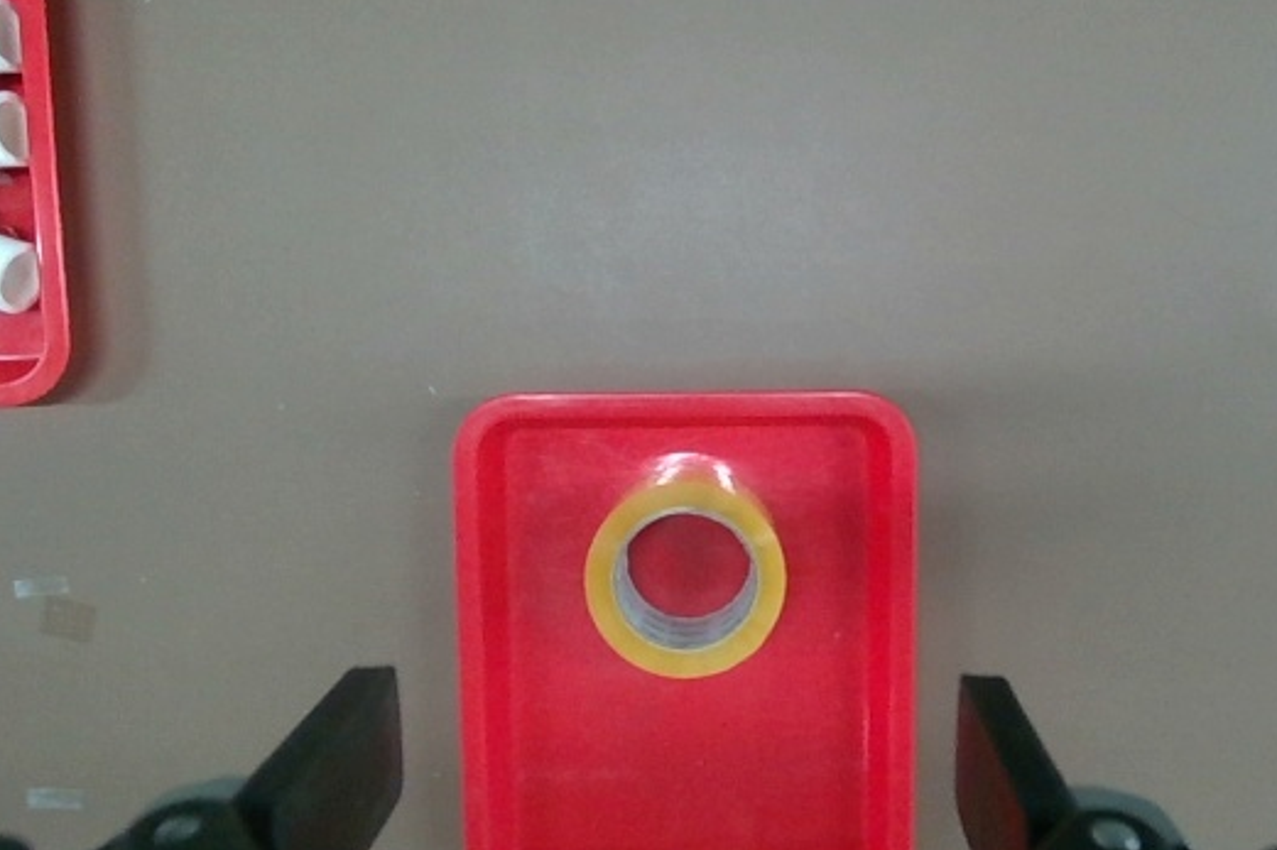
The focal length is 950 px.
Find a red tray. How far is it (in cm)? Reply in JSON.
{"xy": [734, 802], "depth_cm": 58.7}
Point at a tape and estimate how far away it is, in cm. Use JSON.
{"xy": [663, 643], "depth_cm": 53.4}
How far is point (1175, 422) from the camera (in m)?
0.58
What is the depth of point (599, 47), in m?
0.56
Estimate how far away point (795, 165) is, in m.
0.57
